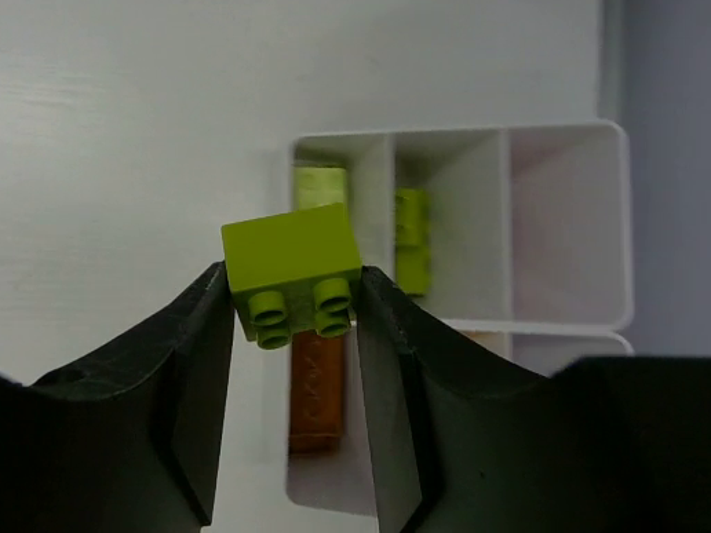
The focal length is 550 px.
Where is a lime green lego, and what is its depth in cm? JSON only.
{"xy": [291, 263], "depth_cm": 12.8}
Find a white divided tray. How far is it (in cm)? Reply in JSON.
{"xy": [529, 201], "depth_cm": 32.8}
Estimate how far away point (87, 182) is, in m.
0.326
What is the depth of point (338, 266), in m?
0.127
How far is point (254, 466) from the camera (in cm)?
33.3
